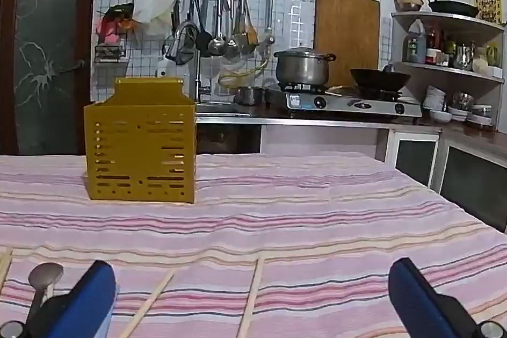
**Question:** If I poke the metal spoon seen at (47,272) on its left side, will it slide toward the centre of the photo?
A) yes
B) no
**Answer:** A

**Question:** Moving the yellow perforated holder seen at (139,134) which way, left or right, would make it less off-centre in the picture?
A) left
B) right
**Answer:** B

